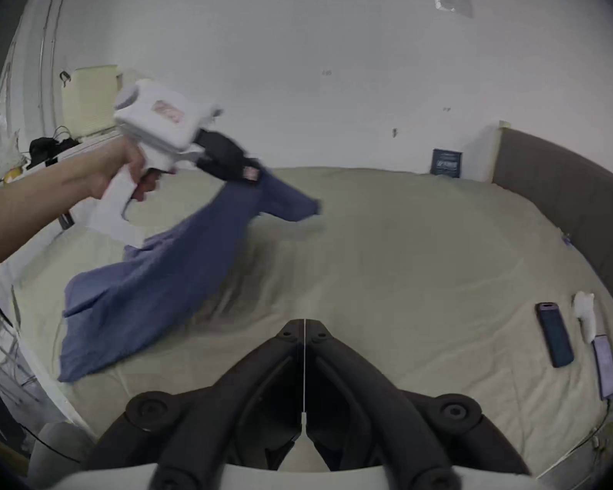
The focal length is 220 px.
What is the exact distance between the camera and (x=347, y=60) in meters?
0.75

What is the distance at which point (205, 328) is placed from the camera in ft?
1.02

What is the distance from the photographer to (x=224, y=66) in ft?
2.66

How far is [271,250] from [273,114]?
2.681ft

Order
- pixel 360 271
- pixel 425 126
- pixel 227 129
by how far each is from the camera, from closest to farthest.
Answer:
pixel 360 271
pixel 425 126
pixel 227 129

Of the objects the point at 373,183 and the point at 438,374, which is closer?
the point at 438,374

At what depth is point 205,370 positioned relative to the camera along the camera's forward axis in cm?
25.2

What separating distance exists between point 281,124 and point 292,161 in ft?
0.66

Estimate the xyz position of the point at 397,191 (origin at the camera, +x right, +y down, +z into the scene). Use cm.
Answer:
(32.7, -18.6, 72.2)

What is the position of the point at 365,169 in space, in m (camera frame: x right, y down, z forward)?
(0.285, -0.359, 0.980)

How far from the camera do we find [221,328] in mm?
312

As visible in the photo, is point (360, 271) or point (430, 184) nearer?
point (360, 271)

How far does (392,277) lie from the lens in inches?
15.34

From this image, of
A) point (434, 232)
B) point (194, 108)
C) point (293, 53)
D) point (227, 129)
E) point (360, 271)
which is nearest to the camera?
point (194, 108)

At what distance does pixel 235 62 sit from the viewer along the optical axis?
797 millimetres

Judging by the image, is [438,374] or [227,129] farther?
[227,129]

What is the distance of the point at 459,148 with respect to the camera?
887 mm

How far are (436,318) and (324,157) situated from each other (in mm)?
935

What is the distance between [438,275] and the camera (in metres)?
0.38

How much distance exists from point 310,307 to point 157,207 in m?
0.69

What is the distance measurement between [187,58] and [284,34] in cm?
56.5

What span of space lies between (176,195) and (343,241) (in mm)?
699

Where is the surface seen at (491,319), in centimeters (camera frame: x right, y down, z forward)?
(32.3, 13.9, 28.1)
